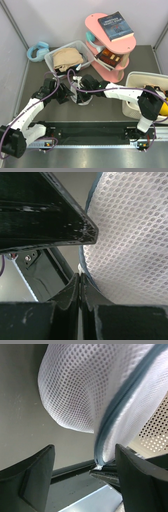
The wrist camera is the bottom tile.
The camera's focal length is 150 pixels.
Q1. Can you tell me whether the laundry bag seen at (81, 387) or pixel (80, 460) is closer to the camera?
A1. the laundry bag seen at (81, 387)

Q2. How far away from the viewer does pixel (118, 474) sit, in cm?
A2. about 13.0 cm

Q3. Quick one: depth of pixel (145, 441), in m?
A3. about 0.445 m

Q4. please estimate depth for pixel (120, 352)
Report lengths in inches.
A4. about 4.3 in

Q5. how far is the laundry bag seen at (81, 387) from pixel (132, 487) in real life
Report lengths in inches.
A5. about 3.9 in

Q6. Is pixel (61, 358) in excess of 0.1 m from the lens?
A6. yes

